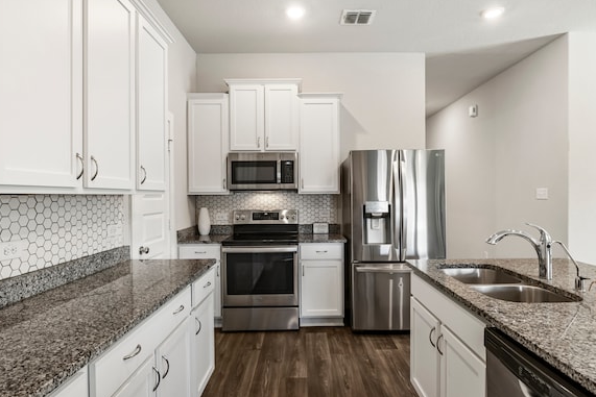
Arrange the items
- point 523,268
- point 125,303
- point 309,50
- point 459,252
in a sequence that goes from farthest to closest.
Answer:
1. point 459,252
2. point 309,50
3. point 523,268
4. point 125,303

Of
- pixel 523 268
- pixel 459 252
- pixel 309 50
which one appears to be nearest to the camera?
pixel 523 268

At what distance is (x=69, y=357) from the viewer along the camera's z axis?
0.88m

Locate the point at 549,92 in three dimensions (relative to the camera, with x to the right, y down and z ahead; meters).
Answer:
(2.79, -1.18, 3.58)

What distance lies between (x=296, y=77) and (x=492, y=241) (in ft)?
9.61

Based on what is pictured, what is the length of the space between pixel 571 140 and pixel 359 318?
2860 mm

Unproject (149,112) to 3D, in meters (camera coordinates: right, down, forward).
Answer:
(-0.85, -0.50, 1.91)

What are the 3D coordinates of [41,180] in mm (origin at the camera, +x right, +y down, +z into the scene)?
(-838, -58, 1088)

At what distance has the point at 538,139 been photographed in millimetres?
3780

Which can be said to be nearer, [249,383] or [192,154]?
[249,383]

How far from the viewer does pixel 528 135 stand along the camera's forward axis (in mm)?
3940

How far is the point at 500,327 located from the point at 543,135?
11.7ft

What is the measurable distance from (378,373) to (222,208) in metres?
2.33

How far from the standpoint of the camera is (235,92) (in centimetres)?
348

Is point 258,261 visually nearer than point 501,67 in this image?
Yes

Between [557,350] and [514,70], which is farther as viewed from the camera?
[514,70]

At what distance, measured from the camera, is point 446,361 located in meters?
1.57

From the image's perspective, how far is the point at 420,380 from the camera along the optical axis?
1932 mm

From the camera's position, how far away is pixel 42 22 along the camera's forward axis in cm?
111

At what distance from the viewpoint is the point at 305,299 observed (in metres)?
3.29

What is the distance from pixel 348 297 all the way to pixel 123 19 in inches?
119

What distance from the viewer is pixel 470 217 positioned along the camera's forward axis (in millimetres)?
5359

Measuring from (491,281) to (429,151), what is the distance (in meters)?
1.56
